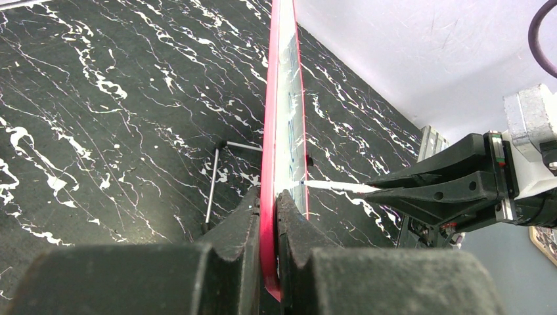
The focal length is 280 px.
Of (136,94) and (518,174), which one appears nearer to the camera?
(518,174)

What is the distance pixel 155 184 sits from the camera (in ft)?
1.21

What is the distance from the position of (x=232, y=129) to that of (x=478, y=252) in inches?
23.39

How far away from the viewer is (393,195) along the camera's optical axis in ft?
0.95

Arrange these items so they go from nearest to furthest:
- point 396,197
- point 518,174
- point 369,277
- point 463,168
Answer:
point 369,277 → point 518,174 → point 463,168 → point 396,197

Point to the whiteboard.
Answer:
(289, 118)

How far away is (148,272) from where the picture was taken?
31 mm

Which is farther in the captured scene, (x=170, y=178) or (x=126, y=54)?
(x=126, y=54)

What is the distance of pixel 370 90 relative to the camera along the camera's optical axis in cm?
75.7

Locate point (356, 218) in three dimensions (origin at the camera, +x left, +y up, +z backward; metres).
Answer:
(-0.148, -0.103, -0.501)

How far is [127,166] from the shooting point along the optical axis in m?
0.36

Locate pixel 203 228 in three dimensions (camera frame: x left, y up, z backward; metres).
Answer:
(0.090, -0.087, -0.367)

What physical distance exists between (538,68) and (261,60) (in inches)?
23.68

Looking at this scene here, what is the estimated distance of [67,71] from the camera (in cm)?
38.7

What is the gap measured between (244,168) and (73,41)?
31.7 centimetres

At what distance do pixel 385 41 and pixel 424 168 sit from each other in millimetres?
557

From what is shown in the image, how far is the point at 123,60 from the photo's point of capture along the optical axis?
44.0 centimetres

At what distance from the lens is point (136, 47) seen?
0.47m
